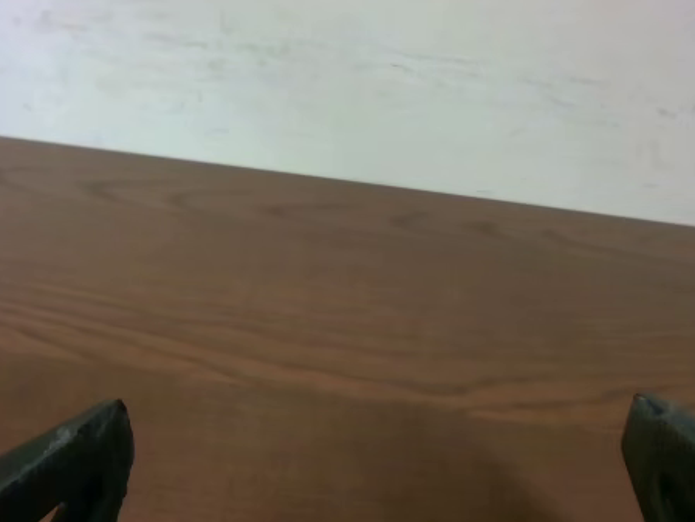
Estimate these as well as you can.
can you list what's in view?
a brown wood-grain surface, a pale scuffed surface, two dark gripper fingers
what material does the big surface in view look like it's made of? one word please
wood
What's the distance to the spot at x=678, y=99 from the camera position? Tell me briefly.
Depth: 504 millimetres.
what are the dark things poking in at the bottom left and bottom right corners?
they look like the tips of the gripper's fingers.
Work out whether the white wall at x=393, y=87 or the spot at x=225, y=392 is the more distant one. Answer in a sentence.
It's the white wall at x=393, y=87.
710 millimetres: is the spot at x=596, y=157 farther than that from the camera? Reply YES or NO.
NO
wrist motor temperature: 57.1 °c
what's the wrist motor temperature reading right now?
57.1 °c
